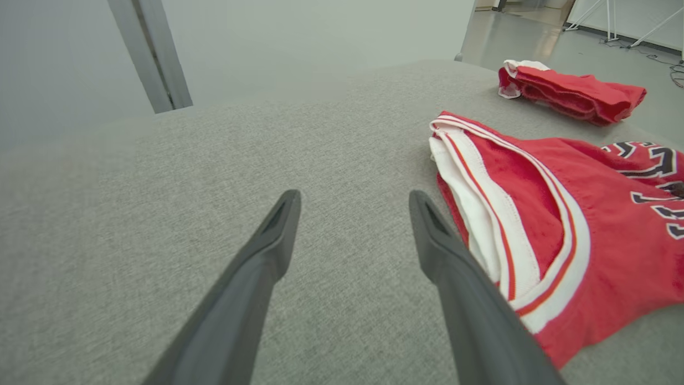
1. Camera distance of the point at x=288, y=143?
Around 0.247 meters
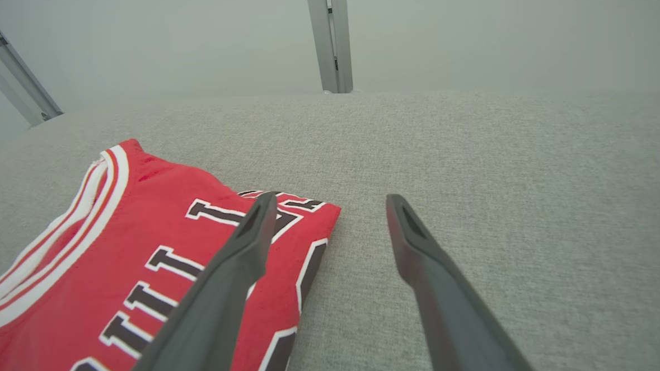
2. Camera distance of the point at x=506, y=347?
Around 0.057 meters
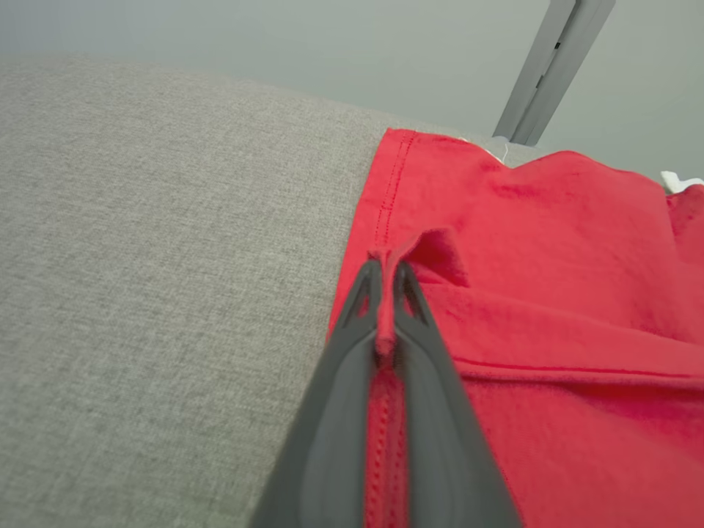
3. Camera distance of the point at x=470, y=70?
Around 0.486 meters
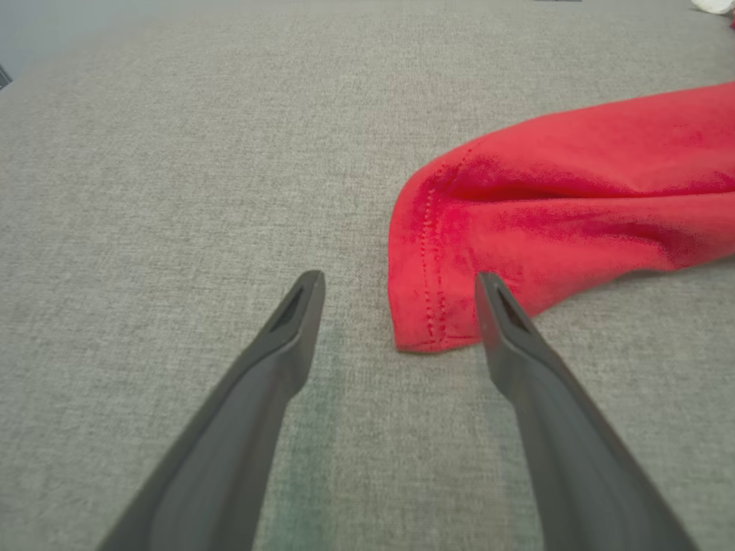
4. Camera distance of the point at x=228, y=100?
Around 0.205 meters
